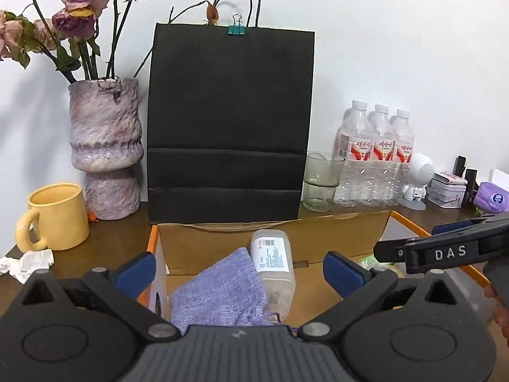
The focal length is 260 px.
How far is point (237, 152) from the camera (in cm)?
40.3
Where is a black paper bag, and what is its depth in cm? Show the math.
Pixel: (228, 109)
Endpoints: (147, 122), (308, 129)
Span in pixels = √((308 − 147)² + (129 − 122)²) = 161 px
Actual span ≈ 24.8 cm
Depth = focal length × actual span / span in pixels = 260 × 24.8 / 161 = 40.0 cm
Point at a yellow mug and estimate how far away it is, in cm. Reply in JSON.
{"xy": [56, 213], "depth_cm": 30.0}
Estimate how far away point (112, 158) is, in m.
0.374
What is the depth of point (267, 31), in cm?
35.0
